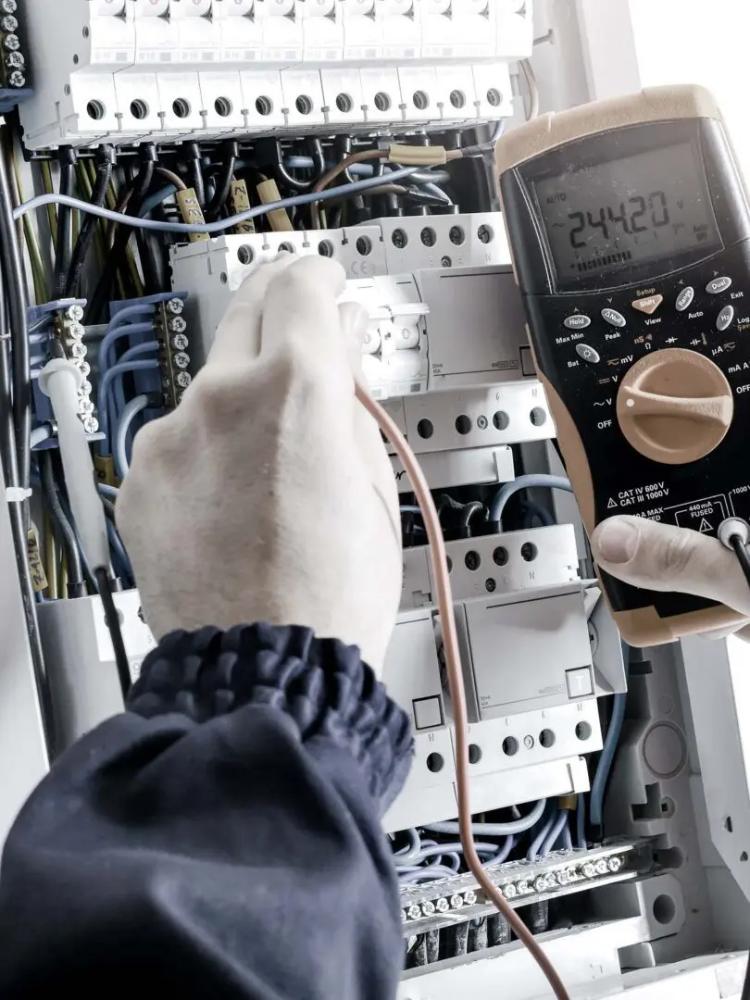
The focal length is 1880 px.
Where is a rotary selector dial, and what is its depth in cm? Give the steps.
Location: (674, 406)
Edge pixels: (617, 397), (732, 414)
Size in the image = √((732 − 617)² + (414 − 397)²) = 116 px
Physical size ≈ 4.7 cm
Distance = focal length × physical size ÷ size in the image = 1880 × 4.7 ÷ 116 = 76.2 cm
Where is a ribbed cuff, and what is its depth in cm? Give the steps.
Location: (285, 688)
Edge pixels: (151, 652), (409, 730)
Size in the image = √((409 − 151)² + (730 − 652)²) = 270 px
Physical size ≈ 7.6 cm
Distance = focal length × physical size ÷ size in the image = 1880 × 7.6 ÷ 270 = 52.9 cm
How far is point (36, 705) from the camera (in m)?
0.706
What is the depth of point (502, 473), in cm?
85.6
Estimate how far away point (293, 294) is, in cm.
62.7
